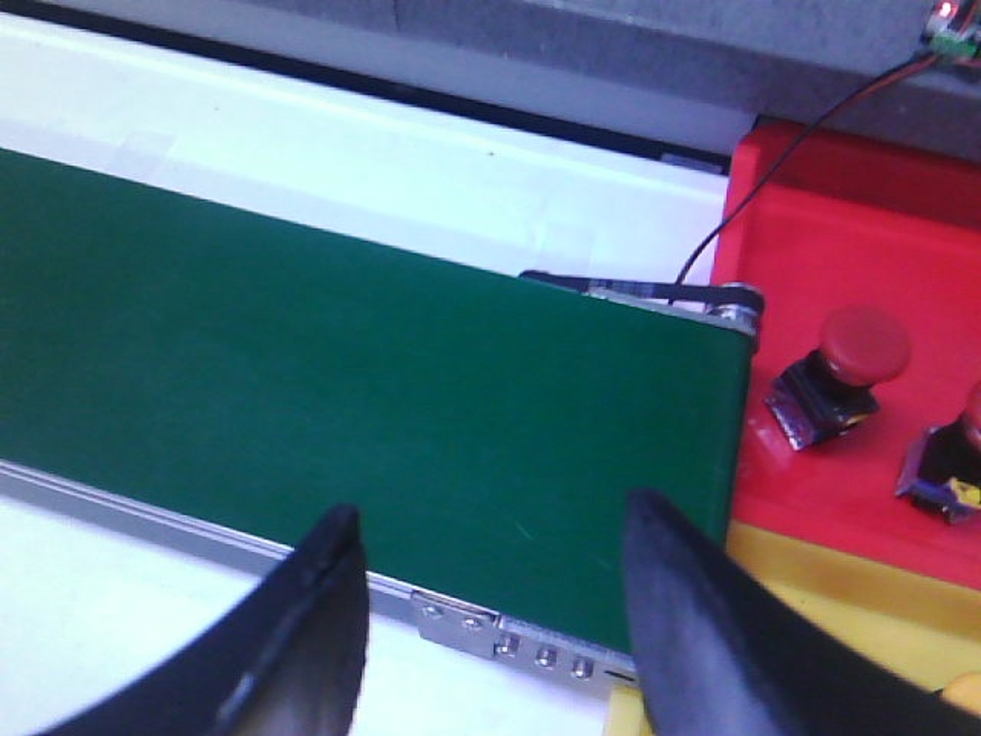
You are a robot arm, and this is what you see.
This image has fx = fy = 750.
Prompt: Determine how far the end effector tips are from the red button seen at (863,344). (in millimeters) Digits only.
Response: 273

Prompt: quick check: the red tray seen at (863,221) left or right of the tool tip
Response: right

Prompt: Determine the axial distance between the fingertips and the red tray. (in millimeters) Digits only.
Response: 372

